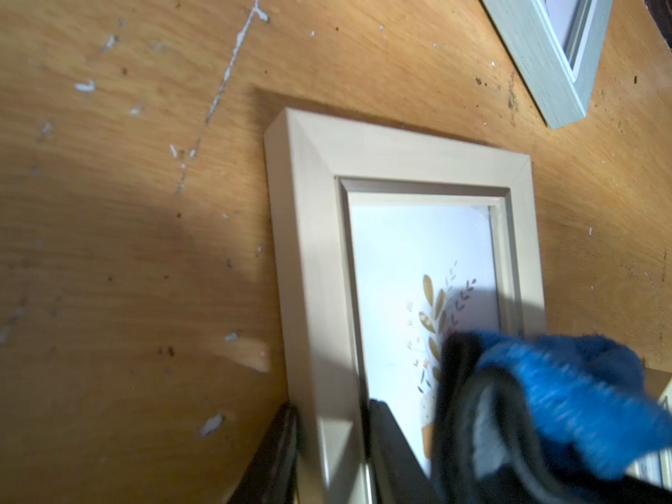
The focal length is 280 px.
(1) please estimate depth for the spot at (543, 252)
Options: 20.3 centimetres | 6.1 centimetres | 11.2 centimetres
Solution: 20.3 centimetres
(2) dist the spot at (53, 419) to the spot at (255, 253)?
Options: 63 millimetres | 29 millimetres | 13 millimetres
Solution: 63 millimetres
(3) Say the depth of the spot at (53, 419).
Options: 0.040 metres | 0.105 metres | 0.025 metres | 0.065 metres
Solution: 0.065 metres
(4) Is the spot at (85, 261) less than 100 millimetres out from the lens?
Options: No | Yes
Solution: Yes
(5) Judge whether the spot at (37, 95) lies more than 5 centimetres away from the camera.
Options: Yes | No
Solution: Yes
